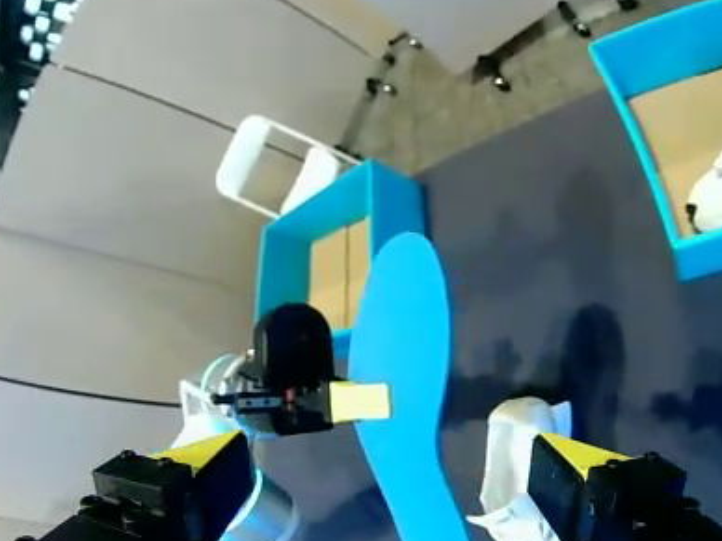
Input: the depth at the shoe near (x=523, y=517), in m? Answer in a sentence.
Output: Looking through the camera, the shoe near (x=523, y=517) is about 0.337 m away.
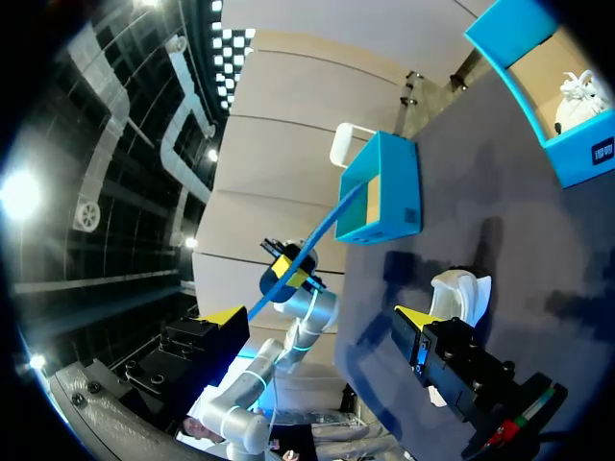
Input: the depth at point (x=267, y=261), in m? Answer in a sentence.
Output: Looking through the camera, point (x=267, y=261) is about 1.716 m away.
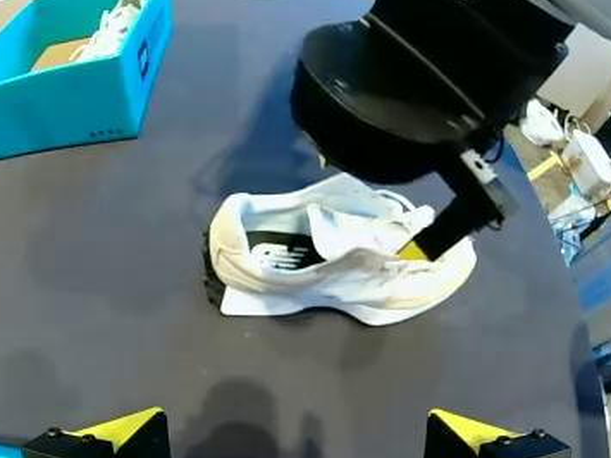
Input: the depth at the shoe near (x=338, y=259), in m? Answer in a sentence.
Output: Looking through the camera, the shoe near (x=338, y=259) is about 0.288 m away.
